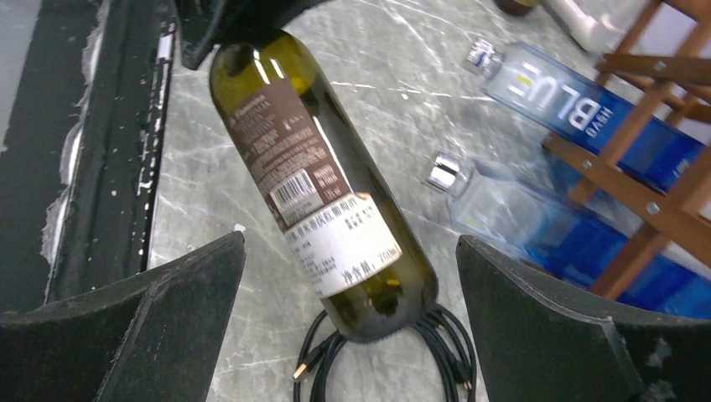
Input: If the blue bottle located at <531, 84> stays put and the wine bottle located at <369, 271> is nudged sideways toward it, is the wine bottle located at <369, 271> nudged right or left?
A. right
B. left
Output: A
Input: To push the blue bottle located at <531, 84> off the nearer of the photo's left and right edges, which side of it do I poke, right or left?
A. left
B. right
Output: A
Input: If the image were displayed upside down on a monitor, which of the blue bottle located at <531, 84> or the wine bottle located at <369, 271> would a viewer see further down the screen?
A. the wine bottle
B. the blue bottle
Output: B
